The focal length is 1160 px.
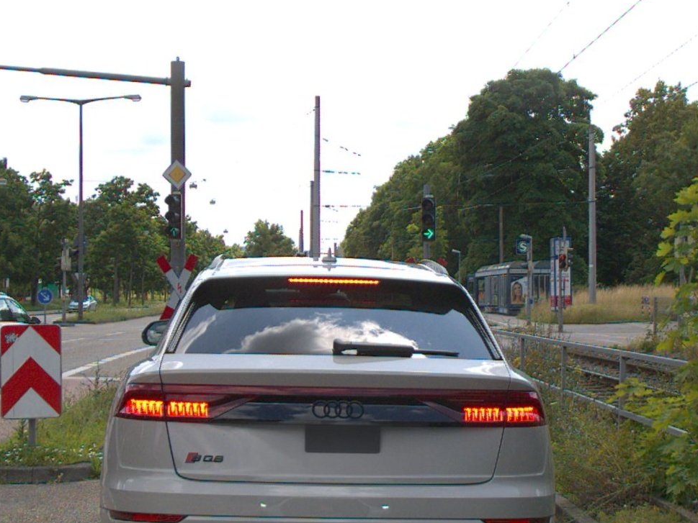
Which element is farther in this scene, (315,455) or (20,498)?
(20,498)

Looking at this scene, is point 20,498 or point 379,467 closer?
point 379,467

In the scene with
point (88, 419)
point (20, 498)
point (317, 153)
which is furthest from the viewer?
point (317, 153)

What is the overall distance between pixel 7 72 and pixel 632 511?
58.7 ft

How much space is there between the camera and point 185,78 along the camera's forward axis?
22301 millimetres

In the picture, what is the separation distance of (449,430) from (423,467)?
0.17 metres

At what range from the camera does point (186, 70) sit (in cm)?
2228

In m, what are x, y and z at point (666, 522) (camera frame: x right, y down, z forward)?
(1.91, 1.50, 6.99)

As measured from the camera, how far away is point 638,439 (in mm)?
8302

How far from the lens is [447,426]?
4.56 metres

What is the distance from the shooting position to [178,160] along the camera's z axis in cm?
2217

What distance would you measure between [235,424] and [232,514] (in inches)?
13.1

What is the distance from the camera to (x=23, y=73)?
2223 centimetres

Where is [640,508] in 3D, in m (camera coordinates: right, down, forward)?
(1.81, 1.46, 7.22)

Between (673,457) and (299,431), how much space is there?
4.17m

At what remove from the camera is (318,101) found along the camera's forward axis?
5784cm

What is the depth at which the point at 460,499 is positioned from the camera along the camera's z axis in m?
4.44

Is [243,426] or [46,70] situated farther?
[46,70]

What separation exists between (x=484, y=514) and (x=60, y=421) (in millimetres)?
7817

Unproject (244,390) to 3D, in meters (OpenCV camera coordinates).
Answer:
(-0.41, 0.48, 4.54)

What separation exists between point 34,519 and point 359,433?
13.3 feet

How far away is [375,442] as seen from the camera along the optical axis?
4545 millimetres

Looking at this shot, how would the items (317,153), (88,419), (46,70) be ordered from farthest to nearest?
(317,153)
(46,70)
(88,419)
